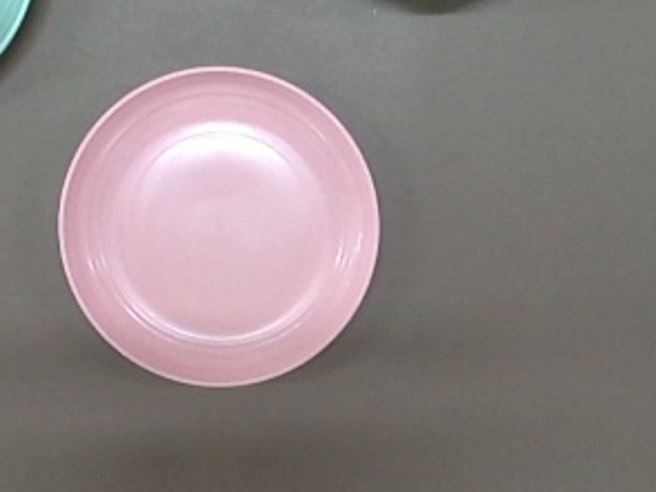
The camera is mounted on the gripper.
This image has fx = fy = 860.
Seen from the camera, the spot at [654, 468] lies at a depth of 0.595 meters.
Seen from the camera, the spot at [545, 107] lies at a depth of 0.568 meters.
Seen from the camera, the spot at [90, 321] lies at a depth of 0.528 meters.
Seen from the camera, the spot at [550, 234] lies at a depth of 0.575 meters.
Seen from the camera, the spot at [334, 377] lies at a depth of 0.572 meters.
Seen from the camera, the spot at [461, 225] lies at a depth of 0.570 meters.
